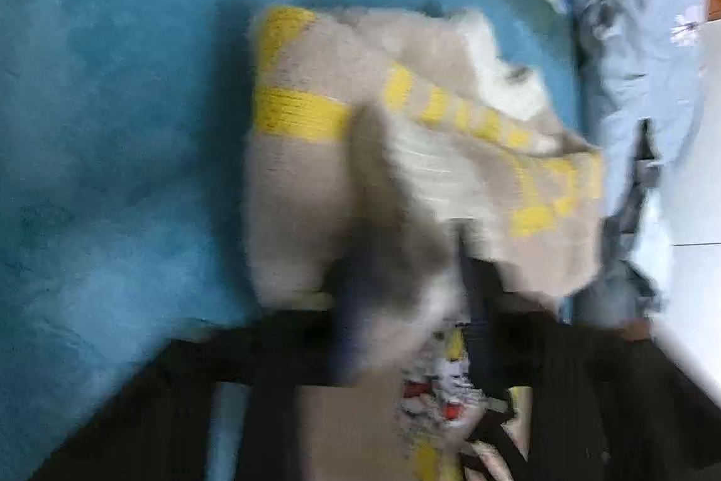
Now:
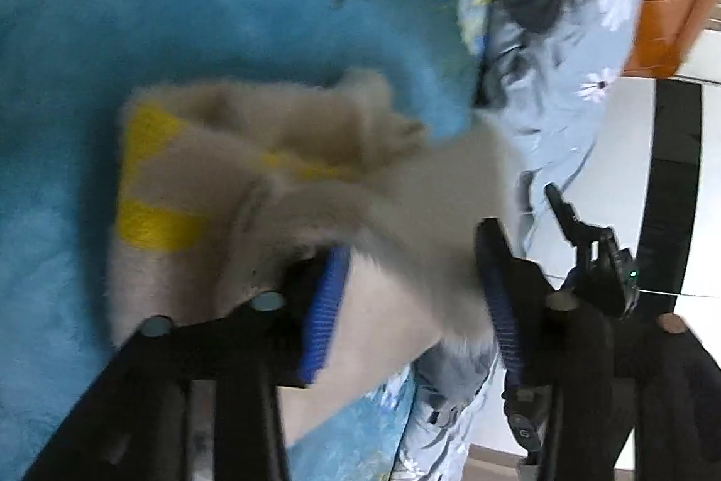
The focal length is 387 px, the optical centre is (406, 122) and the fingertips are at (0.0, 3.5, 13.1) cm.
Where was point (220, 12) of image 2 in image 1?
out of view
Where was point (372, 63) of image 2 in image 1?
[464, 9]
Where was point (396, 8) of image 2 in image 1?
out of view
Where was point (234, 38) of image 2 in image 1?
out of view
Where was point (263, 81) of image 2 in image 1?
[372, 6]
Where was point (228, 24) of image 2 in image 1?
out of view
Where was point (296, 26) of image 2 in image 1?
out of view
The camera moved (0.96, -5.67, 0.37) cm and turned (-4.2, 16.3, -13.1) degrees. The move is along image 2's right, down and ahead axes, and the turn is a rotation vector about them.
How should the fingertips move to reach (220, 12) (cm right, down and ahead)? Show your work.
In image 1: out of view, so can't triangulate
Estimated depth: about 14.4 cm
Right of the camera: about -7.8 cm
Down from the camera: about -4.6 cm
Offset = (right, down, depth) - fingertips = (-7.8, -4.6, 14.4) - (0.0, 3.5, 13.1) = (-7.8, -8.1, 1.3) cm
Between the fingers? no
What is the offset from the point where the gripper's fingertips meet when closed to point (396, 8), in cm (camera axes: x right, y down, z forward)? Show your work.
In image 1: out of view, so can't triangulate
Estimated depth: about 27.3 cm
Right of the camera: about -0.7 cm
Down from the camera: about -8.3 cm
Offset = (right, down, depth) - fingertips = (-0.7, -8.3, 27.3) - (0.0, 3.5, 13.1) = (-0.7, -11.8, 14.2) cm
Between the fingers? no
